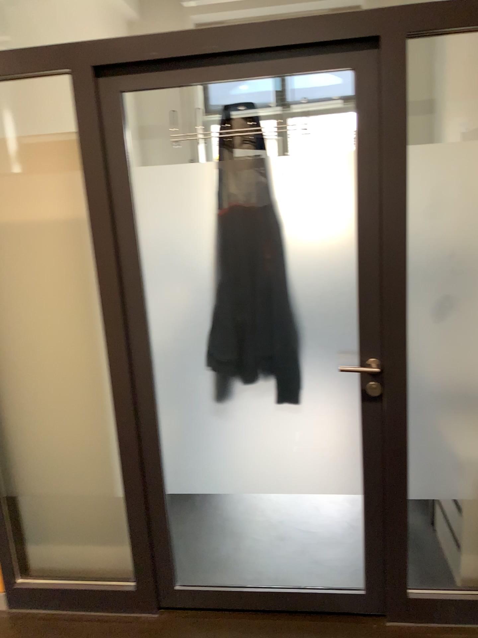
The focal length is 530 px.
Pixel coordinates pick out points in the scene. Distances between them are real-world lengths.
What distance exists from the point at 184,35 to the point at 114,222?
24.9 inches

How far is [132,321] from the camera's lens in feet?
6.20

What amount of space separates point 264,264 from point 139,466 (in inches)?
35.3

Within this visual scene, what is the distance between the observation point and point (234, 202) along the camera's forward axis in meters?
1.83

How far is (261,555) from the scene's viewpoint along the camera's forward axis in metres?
2.41

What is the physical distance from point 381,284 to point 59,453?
4.69 ft

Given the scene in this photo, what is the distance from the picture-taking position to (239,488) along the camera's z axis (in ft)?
6.45

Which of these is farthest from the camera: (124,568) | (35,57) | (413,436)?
(124,568)

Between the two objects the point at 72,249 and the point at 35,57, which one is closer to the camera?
the point at 35,57

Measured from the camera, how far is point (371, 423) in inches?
73.2

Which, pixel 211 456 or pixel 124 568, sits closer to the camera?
pixel 211 456

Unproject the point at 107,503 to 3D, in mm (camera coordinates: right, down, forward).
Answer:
(-543, 793, 2191)

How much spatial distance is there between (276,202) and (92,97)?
2.26ft

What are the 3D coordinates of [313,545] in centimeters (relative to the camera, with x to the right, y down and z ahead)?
(35, 108, 245)

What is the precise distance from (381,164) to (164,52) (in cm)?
77

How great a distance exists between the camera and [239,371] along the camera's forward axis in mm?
1962

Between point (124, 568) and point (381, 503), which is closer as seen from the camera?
point (381, 503)

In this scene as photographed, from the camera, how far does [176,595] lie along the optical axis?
2139 mm

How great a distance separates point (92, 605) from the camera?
7.05 ft

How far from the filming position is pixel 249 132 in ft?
5.86

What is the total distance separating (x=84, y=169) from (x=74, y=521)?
57.3 inches

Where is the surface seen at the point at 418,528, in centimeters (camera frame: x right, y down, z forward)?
(81, 97, 237)

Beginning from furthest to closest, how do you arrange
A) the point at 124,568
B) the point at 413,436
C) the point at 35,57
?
the point at 124,568 > the point at 413,436 > the point at 35,57
